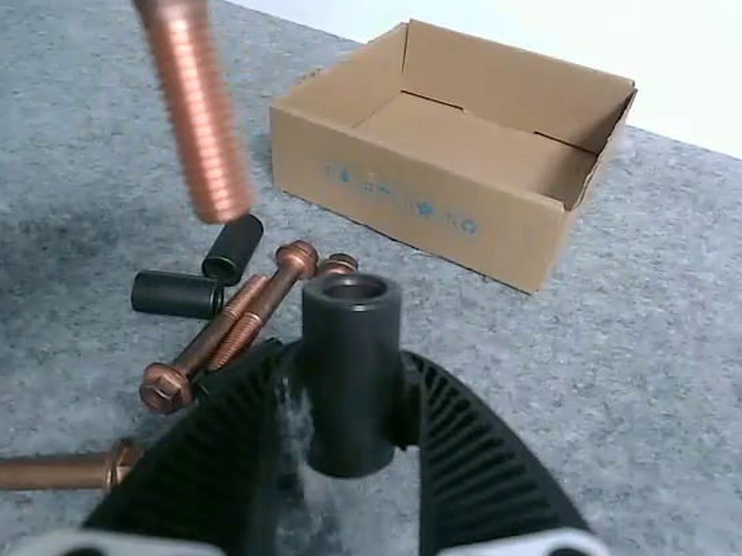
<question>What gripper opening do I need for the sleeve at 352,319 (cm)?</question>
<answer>2</answer>
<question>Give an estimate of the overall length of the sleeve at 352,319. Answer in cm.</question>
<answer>4</answer>
